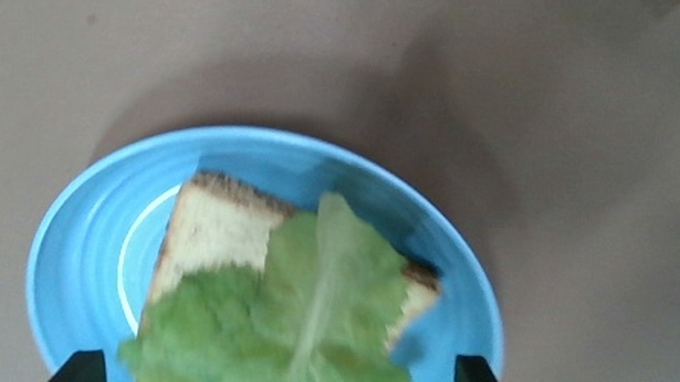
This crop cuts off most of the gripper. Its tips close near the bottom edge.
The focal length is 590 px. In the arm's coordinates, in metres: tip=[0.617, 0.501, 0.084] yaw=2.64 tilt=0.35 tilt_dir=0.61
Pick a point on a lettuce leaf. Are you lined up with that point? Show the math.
Lettuce leaf: pixel (289, 364)
Going straight down, the gripper lands at: (302, 305)
Gap right in the image ≈ -0.003 m
Gap up in the image ≈ -0.017 m
Image right, in the arm's axes = (cos(yaw), sin(yaw)) = (cos(2.64), sin(2.64)) = (-0.877, 0.481)
Image up, in the arm's axes = (-sin(yaw), cos(yaw)) = (-0.481, -0.877)
Move = gap right * image right + gap up * image up = -0.003 * (-0.877, 0.481) + (-0.017) * (-0.481, -0.877) = (0.011, 0.013) m
New position = tip + move = (0.617, 0.501) + (0.011, 0.013) = (0.628, 0.514) m
Length of the move = sqrt(0.011^2 + 0.013^2) = 0.017 m
Lined up (within 0.02 m)? 0.017 < 0.02, so yes
